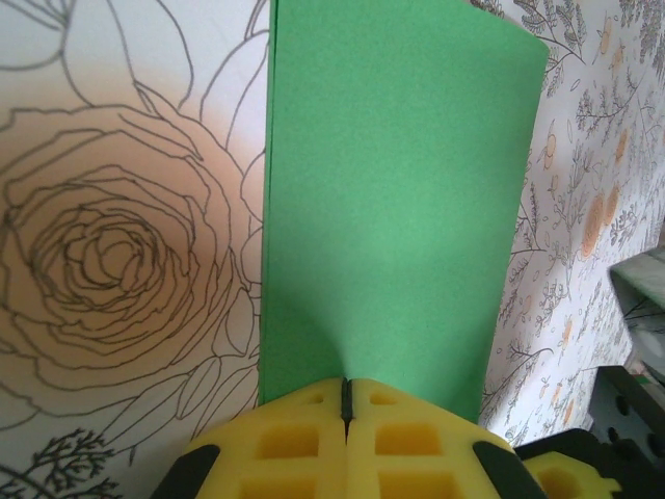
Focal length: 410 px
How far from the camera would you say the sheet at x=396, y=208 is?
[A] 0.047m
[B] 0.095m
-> B
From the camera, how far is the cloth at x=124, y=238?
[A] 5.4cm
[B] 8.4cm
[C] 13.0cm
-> A
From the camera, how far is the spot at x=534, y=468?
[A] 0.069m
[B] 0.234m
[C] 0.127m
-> C
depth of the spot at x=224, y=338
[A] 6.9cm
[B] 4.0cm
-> A
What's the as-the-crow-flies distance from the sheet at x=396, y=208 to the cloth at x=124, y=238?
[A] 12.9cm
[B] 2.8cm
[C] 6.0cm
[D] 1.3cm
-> C
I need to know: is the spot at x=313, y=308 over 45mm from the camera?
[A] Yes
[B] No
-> A
